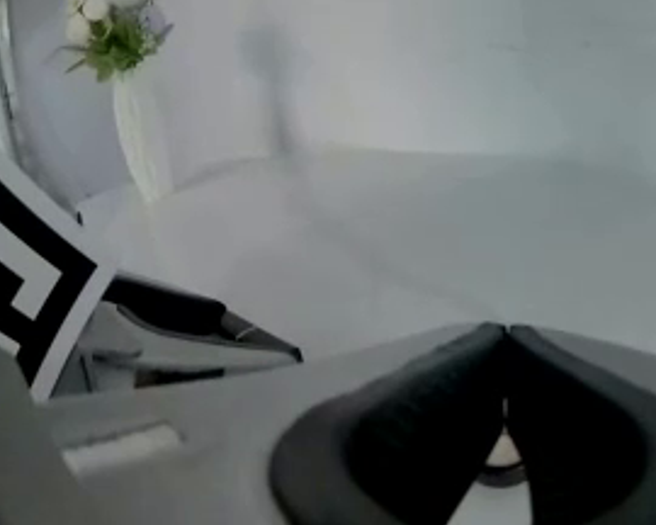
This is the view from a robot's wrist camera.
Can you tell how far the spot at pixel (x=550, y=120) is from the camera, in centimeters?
Approximately 44.1 centimeters
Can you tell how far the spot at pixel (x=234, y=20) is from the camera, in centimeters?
Approximately 74.7 centimeters
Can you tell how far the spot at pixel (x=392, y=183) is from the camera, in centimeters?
Approximately 52.7 centimeters
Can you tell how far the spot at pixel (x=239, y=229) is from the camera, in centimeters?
Approximately 50.6 centimeters
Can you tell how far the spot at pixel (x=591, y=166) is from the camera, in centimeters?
Approximately 41.7 centimeters
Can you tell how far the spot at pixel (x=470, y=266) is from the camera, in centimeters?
Approximately 32.5 centimeters
